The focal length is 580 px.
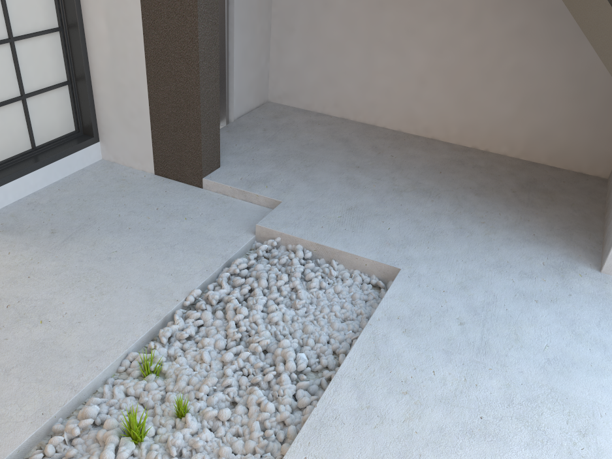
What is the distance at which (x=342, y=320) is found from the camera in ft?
7.46

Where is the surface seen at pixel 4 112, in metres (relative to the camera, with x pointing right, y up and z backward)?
(-1.43, 0.55, -2.78)

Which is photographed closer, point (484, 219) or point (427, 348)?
point (427, 348)

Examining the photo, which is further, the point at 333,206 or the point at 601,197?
the point at 601,197

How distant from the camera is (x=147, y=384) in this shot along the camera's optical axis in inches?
73.3

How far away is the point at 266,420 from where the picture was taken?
1745 mm

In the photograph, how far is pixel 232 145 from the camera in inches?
137

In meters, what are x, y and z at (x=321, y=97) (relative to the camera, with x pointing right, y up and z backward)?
(0.11, 0.89, -4.04)

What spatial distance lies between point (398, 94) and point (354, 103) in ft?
0.99

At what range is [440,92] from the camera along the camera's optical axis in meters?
3.68

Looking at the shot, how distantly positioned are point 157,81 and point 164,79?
5cm

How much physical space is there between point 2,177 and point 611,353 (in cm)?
271

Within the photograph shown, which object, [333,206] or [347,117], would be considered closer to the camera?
[333,206]

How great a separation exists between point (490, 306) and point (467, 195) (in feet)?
3.27

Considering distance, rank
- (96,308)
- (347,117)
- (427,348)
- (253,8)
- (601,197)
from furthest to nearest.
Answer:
(347,117) → (253,8) → (601,197) → (96,308) → (427,348)

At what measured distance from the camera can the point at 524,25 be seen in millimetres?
3341

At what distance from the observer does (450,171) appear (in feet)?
11.1

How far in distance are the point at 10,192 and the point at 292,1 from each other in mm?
2123

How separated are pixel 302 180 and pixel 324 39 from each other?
1.21 meters

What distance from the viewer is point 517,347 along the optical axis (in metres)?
2.07

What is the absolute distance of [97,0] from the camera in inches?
113

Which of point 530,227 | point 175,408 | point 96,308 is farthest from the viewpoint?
point 530,227

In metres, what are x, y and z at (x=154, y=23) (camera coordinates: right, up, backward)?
(-0.70, 0.95, -2.79)
